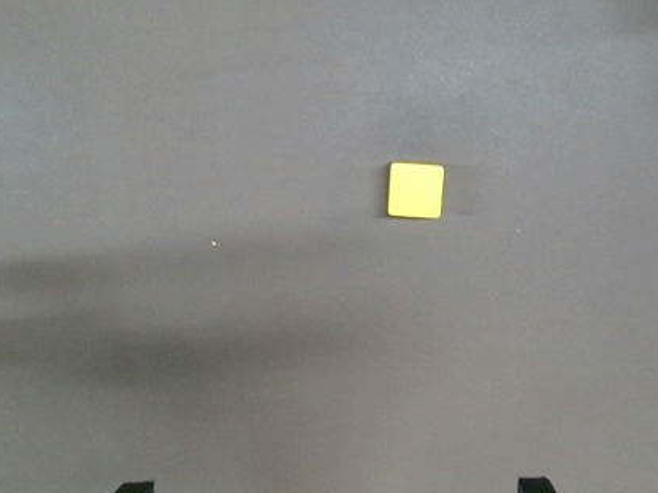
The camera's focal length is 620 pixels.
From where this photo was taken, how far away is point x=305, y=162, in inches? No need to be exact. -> 25 inches
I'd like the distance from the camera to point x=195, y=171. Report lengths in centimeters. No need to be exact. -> 63 centimeters
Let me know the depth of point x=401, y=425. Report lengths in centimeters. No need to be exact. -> 66 centimeters
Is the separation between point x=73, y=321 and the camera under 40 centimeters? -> No
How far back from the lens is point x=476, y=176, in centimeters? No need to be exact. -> 61 centimeters
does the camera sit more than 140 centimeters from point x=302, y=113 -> No
